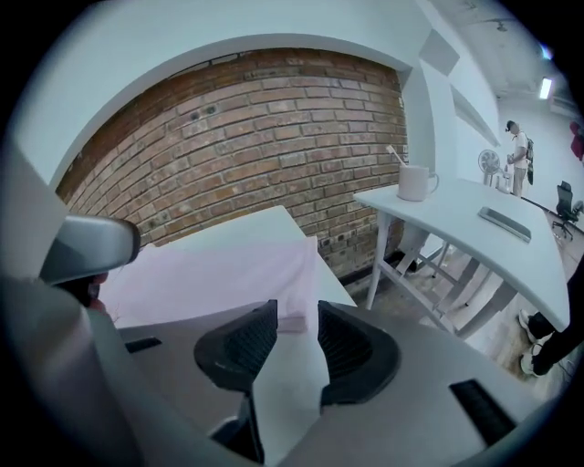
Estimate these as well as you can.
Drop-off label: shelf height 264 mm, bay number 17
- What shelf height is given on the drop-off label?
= 264 mm
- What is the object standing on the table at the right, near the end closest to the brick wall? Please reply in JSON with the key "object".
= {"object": "mug with a stick-like utensil in it"}
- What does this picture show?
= It shows a gripper's view of a pale cloth on a white table, with a brick wall behind it and other parts of a bright room to the right.
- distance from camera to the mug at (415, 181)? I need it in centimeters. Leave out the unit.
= 26.0
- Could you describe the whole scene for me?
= Black gripper fingers reach toward a white table with a pale pinkish cloth lying on it, in front of a brick wall framed by a white arch. To the right, another white table holds a few items, and beyond it a person in a cap stands in a bright room with a fan and an office chair. The edges of the view are dark and curved, as with a wide-angle lens.
